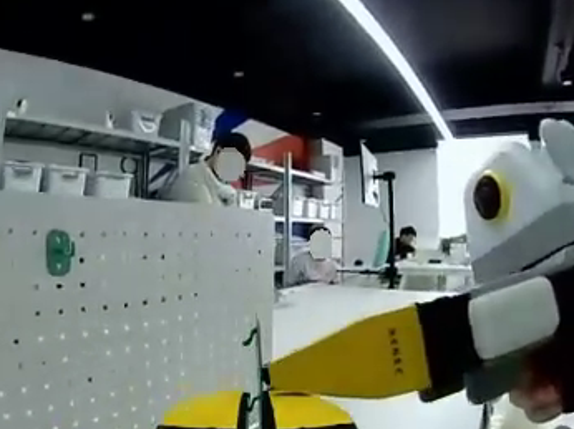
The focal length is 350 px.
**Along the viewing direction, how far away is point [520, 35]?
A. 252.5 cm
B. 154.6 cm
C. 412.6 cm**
A. 252.5 cm

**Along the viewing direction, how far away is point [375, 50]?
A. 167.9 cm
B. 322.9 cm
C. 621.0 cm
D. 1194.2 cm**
B. 322.9 cm

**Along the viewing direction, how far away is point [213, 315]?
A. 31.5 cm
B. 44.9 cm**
B. 44.9 cm

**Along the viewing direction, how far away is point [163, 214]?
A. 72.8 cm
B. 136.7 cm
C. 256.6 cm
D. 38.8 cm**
D. 38.8 cm

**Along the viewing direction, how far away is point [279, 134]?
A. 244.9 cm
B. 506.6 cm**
B. 506.6 cm

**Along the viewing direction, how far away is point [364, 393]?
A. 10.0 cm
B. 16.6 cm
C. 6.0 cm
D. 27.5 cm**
A. 10.0 cm

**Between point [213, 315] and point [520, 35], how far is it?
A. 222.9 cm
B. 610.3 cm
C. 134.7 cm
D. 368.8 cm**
D. 368.8 cm

